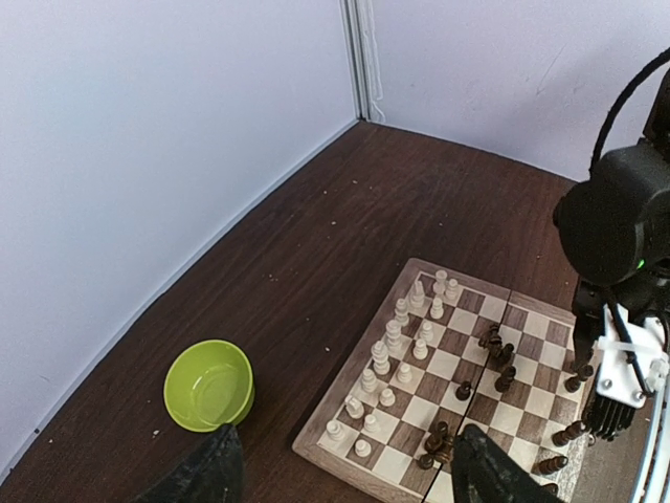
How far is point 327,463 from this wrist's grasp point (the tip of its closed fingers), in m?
0.267

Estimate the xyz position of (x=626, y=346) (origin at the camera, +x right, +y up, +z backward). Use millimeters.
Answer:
(184, -55, -176)

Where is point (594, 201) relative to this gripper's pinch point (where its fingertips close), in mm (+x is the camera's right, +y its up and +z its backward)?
(127, 84, -55)

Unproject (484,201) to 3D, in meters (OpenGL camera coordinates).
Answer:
(0.237, 0.102, -0.565)

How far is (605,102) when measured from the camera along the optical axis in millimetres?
484

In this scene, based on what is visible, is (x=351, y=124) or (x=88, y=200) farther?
(x=351, y=124)

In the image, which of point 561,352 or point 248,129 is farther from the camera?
point 248,129

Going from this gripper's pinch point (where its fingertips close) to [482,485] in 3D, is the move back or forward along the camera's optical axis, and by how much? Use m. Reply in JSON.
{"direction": "back", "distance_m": 0.024}

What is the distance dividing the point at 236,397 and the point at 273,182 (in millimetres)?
442

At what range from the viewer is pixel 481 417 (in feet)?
1.053

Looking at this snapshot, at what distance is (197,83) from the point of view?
47.2 cm

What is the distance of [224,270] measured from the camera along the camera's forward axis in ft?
1.769

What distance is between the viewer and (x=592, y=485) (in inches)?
10.33

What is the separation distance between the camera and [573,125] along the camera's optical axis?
21.96 inches

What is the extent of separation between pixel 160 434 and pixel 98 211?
0.317 metres

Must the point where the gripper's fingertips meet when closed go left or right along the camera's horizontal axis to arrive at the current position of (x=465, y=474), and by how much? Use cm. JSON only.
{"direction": "right", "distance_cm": 3.2}

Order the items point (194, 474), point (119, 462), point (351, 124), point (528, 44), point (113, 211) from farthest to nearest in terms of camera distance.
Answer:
1. point (351, 124)
2. point (528, 44)
3. point (113, 211)
4. point (119, 462)
5. point (194, 474)

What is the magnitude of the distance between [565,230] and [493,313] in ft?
0.796

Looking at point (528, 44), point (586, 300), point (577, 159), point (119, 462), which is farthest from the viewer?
point (577, 159)

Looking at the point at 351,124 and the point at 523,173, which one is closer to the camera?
the point at 523,173

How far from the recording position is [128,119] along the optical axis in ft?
1.328

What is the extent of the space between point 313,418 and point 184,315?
0.266 metres

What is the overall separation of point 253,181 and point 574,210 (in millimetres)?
589

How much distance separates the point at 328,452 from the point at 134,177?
449 millimetres

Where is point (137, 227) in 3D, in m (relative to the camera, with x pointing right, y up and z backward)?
(-0.320, 0.052, -0.481)

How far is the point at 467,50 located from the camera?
0.593 m

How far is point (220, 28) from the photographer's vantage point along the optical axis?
457mm
